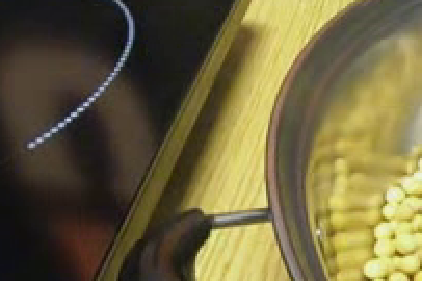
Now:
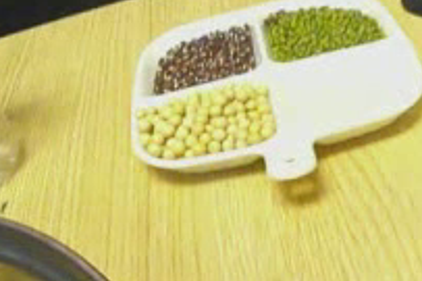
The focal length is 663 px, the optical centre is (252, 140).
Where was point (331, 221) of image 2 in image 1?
out of view
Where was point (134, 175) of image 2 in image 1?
out of view
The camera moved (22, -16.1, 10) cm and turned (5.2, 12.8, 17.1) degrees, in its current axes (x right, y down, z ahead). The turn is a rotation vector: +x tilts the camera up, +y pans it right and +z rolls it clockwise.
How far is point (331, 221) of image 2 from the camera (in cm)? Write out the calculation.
Match in image 1: out of view, so can't triangulate
Depth by eye ≈ 27.8 cm
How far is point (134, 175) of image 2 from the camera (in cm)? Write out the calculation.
Match in image 1: out of view, so can't triangulate
Depth by eye ≈ 33.3 cm
